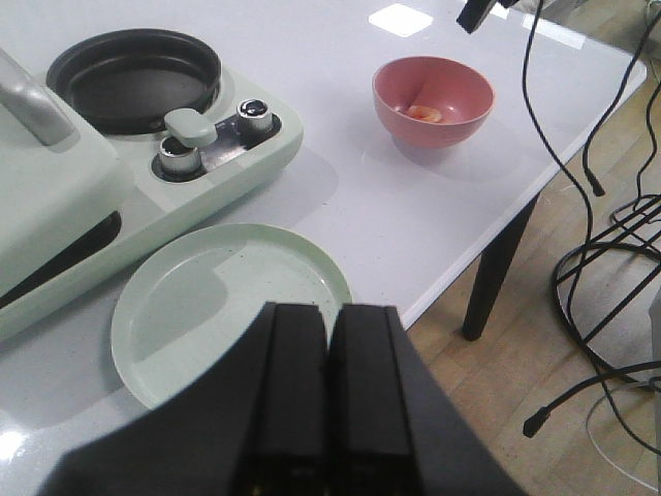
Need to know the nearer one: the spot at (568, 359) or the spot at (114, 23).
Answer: spot at (114, 23)
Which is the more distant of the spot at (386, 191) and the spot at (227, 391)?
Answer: spot at (386, 191)
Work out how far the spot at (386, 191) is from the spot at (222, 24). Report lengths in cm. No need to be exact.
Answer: 40
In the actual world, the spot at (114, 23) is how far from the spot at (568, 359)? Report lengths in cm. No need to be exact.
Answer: 123
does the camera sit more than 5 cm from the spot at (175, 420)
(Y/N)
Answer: Y
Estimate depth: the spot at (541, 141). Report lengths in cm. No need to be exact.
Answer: 60
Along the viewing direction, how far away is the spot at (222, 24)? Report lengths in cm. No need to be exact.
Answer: 75
